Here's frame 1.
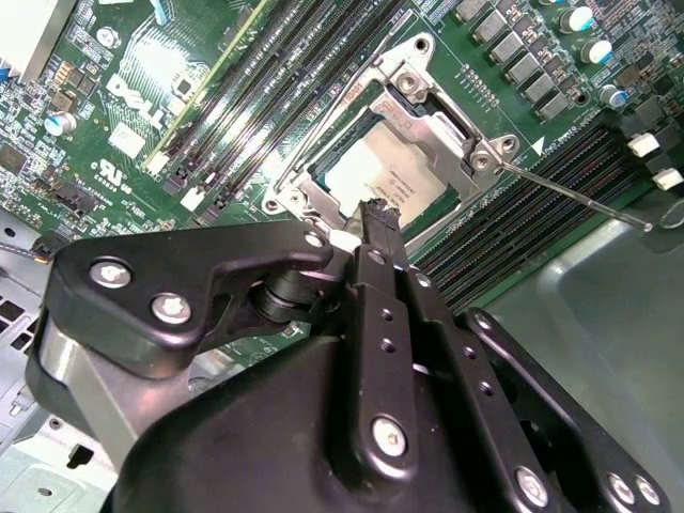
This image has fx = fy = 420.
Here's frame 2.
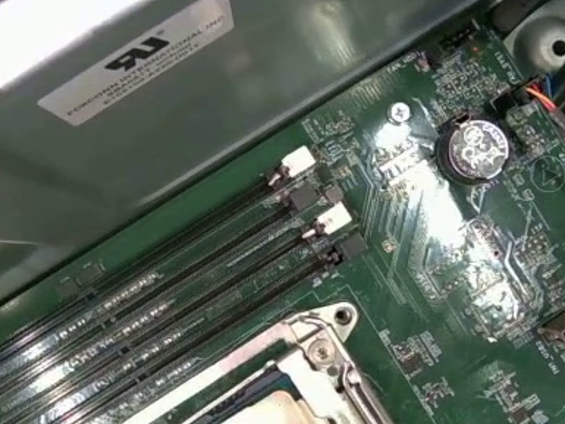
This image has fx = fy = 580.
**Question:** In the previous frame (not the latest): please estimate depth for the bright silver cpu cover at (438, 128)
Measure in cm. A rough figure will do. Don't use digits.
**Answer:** Sixteen centimetres.

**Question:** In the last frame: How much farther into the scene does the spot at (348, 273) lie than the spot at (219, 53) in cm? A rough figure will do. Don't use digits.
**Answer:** Nine centimetres.

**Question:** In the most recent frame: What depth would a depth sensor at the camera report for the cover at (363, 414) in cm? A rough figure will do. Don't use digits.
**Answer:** Eighteen centimetres.

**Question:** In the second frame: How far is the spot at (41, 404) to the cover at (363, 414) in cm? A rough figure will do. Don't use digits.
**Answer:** Ten centimetres.

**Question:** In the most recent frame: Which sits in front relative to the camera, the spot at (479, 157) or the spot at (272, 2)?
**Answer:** The spot at (272, 2).

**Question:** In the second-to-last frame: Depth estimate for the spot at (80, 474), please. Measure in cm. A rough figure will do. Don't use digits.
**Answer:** Eighteen centimetres.

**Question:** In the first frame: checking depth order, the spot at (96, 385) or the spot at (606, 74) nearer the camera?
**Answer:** The spot at (96, 385).

